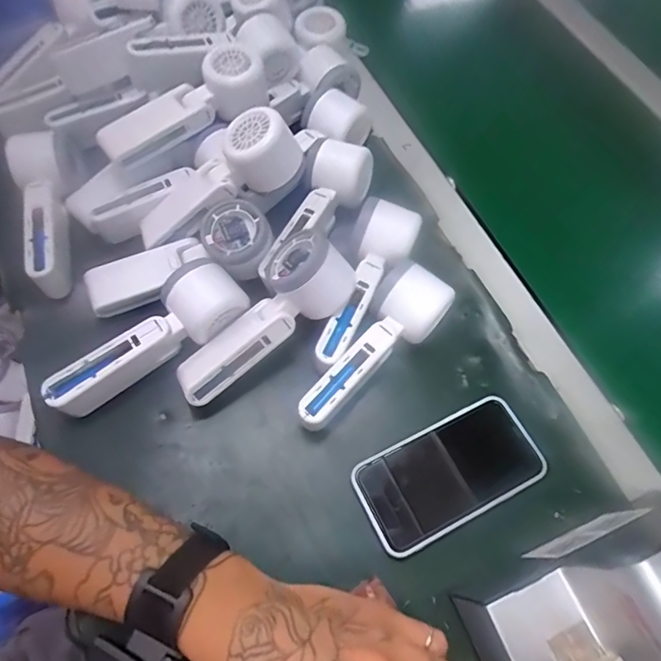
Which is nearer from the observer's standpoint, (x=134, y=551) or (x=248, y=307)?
(x=134, y=551)

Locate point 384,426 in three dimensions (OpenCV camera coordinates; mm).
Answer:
(45, 80, 401)

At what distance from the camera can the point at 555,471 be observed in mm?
388

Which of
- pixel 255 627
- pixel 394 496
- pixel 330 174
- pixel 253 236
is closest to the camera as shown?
pixel 255 627

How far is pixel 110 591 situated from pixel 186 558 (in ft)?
0.149

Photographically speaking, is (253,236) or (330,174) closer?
(253,236)

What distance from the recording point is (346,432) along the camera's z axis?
403mm

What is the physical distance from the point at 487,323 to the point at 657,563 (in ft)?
0.790

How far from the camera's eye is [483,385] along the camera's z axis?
41.9 centimetres

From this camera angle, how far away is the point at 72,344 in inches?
16.96

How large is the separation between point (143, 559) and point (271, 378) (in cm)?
16.9

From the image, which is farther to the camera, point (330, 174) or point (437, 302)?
point (330, 174)

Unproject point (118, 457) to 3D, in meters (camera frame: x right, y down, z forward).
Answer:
(-0.169, 0.101, 0.384)

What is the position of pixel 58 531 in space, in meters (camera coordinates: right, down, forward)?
(-0.166, 0.123, 0.294)

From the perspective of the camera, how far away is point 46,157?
0.464 metres

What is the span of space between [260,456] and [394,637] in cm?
16.7

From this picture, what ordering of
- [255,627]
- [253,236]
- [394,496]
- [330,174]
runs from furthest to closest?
[330,174]
[253,236]
[394,496]
[255,627]

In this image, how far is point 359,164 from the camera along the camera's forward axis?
0.450 m

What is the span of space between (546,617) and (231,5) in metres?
0.593

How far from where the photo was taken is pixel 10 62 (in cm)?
43.3

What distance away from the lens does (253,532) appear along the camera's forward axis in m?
0.368

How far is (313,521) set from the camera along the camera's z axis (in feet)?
1.212

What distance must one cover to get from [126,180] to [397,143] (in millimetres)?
282
